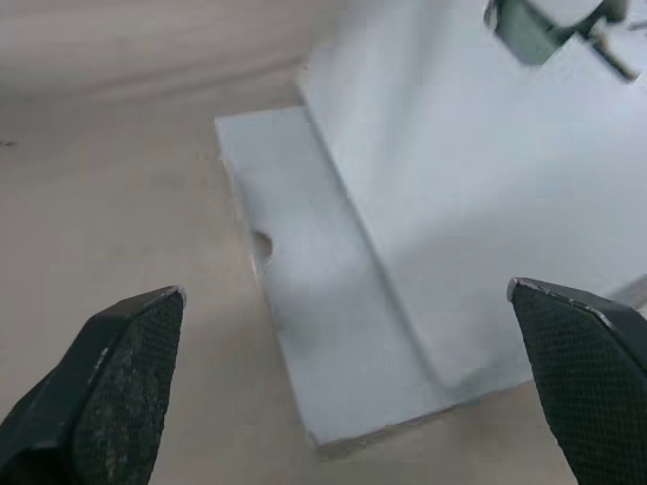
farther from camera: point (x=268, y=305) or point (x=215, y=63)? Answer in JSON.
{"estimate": "point (x=215, y=63)"}
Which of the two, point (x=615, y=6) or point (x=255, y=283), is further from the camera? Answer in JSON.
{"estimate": "point (x=255, y=283)"}
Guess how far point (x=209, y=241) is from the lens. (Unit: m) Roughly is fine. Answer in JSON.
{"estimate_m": 0.18}
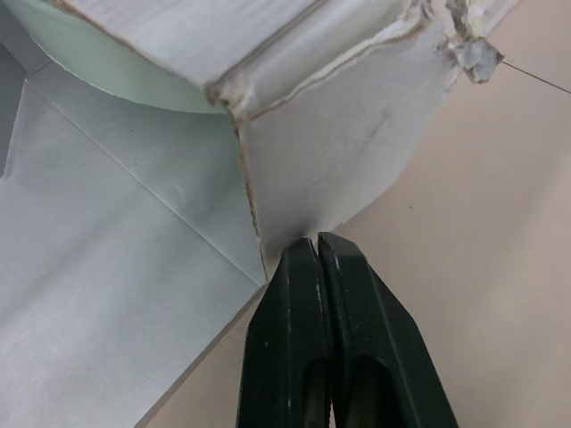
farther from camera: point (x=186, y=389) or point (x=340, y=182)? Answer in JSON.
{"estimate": "point (x=186, y=389)"}
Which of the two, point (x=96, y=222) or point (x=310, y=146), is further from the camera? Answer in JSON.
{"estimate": "point (x=96, y=222)"}
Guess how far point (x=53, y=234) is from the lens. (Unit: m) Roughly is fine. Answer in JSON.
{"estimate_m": 0.13}
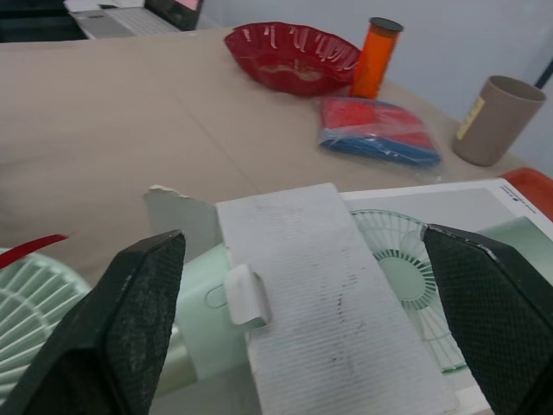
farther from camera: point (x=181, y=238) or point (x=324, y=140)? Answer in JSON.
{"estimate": "point (x=324, y=140)"}
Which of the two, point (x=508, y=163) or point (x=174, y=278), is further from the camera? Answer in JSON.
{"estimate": "point (x=508, y=163)"}
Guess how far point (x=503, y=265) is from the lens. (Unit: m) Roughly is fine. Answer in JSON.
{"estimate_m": 0.07}
